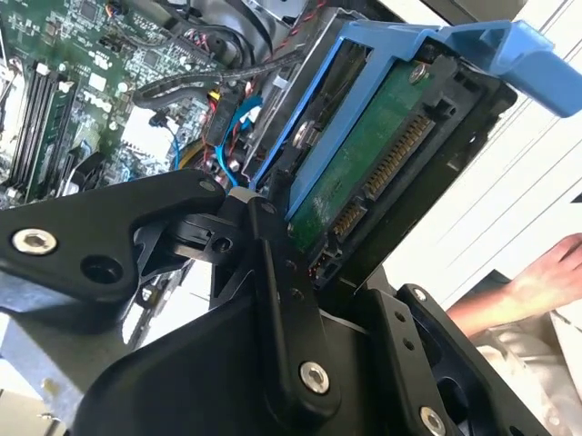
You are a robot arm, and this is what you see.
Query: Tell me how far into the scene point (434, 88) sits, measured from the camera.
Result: ~8.7 centimetres.
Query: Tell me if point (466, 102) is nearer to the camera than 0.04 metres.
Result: No.
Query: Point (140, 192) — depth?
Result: ~9.2 centimetres.
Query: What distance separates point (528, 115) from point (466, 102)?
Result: ~34.9 centimetres.
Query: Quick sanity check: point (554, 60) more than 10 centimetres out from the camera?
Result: No.
